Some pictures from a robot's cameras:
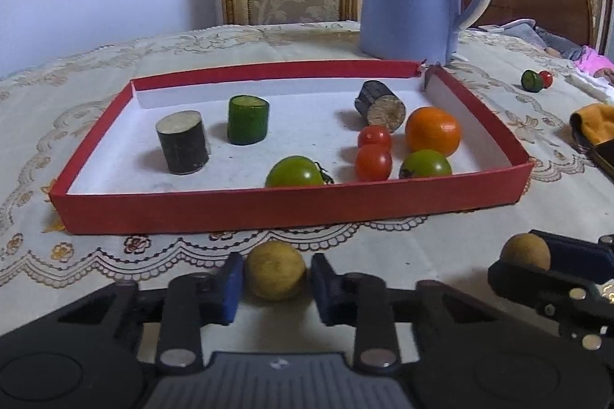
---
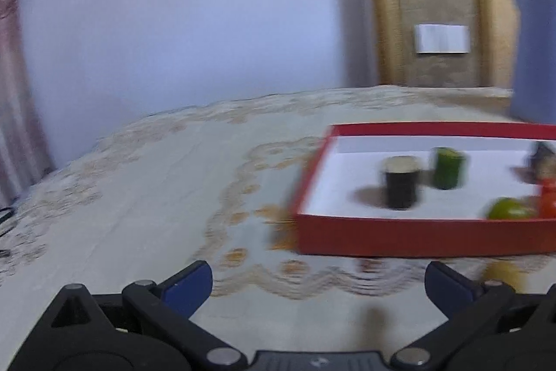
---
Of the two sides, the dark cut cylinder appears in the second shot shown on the right.
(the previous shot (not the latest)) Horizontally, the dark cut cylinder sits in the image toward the left.
